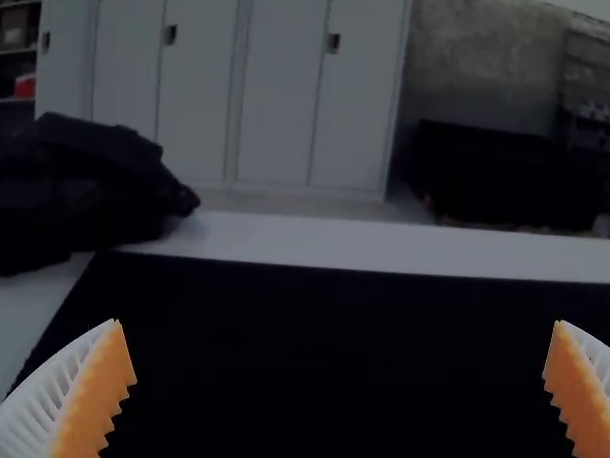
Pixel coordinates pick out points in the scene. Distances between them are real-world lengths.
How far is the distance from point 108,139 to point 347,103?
2646mm

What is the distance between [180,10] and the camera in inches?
124.63

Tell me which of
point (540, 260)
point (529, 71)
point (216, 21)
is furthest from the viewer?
point (529, 71)

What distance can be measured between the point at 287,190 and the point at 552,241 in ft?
8.536

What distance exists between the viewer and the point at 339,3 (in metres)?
3.168

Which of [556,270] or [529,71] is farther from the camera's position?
[529,71]

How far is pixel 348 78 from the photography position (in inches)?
131.77

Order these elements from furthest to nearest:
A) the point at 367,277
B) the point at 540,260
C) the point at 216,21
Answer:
the point at 216,21, the point at 540,260, the point at 367,277

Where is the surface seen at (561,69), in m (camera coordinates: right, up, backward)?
(1.955, 1.249, -3.847)

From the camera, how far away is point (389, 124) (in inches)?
136.10

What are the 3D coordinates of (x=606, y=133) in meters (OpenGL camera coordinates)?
(2.268, 0.743, -3.741)

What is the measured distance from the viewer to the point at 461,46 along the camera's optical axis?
3.791 m

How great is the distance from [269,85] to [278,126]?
0.889 feet

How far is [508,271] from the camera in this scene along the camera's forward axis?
924 millimetres

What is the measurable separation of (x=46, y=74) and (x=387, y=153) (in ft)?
7.240

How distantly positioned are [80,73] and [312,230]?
9.307 feet

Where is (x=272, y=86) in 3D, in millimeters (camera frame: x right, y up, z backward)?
(-206, 867, -3367)

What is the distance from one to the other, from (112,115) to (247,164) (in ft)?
3.167

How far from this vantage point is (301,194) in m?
3.625

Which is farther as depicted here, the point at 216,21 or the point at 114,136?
the point at 216,21

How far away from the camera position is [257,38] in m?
3.249

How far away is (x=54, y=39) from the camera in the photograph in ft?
9.458

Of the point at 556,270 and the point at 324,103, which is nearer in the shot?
the point at 556,270
